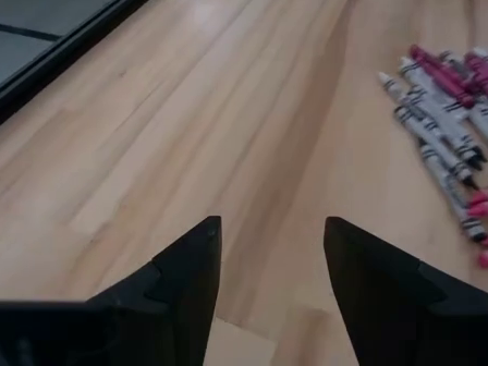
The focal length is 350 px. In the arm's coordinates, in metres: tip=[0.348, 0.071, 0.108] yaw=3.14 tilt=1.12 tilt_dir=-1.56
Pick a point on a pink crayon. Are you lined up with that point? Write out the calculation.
Pink crayon: pixel (485, 258)
Going straight down, the gripper lands at: (271, 350)
Offset right in the image ≈ 0.131 m
Offset up in the image ≈ 0.047 m
Image right, in the arm's axes = (cos(yaw), sin(yaw)) = (cos(3.14), sin(3.14)) = (-1.000, 0.002)
Image up, in the arm's axes = (-sin(yaw), cos(yaw)) = (-0.002, -1.000)
Move = offset right × image right + offset up × image up = 0.131 × (-1.000, 0.002) + 0.047 × (-0.002, -1.000) = (-0.131, -0.047) m
New position = tip + move = (0.348, 0.071) + (-0.131, -0.047) = (0.217, 0.024) m
Length of the move = √((-0.131)² + (-0.047)²) = 0.139 m
Lined up (within 0.02 m)? 0.139 ≥ 0.02, so no
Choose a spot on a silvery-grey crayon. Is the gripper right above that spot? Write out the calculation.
Silvery-grey crayon: pixel (471, 223)
Going straight down, the gripper lands at: (271, 350)
Offset right in the image ≈ 0.132 m
Offset up in the image ≈ 0.071 m
Image right, in the arm's axes = (cos(yaw), sin(yaw)) = (cos(3.14), sin(3.14)) = (-1.000, 0.002)
Image up, in the arm's axes = (-sin(yaw), cos(yaw)) = (-0.002, -1.000)
Move = offset right × image right + offset up × image up = 0.132 × (-1.000, 0.002) + 0.071 × (-0.002, -1.000) = (-0.132, -0.071) m
New position = tip + move = (0.348, 0.071) + (-0.132, -0.071) = (0.216, 0.000) m
Length of the move = √((-0.132)² + (-0.071)²) = 0.150 m
Lined up (within 0.02 m)? 0.150 ≥ 0.02, so no
